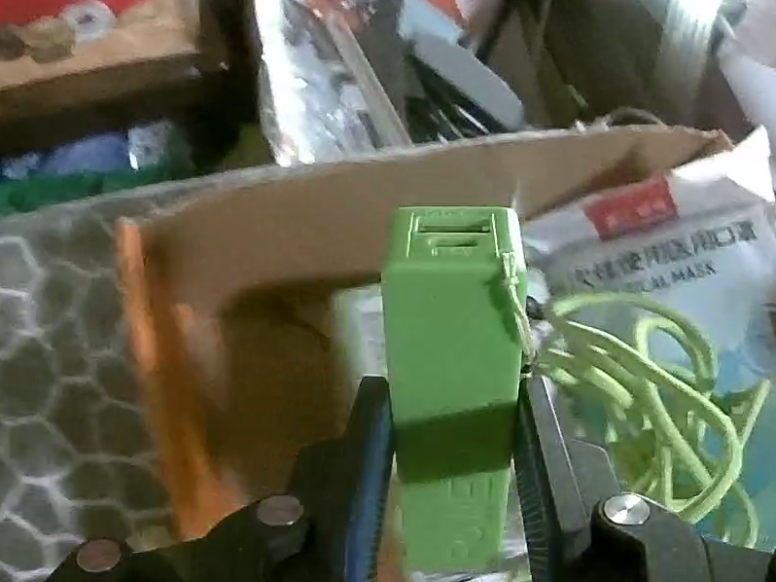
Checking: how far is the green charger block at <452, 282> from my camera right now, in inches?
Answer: 3.9 in
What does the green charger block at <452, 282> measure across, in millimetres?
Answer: 24 mm
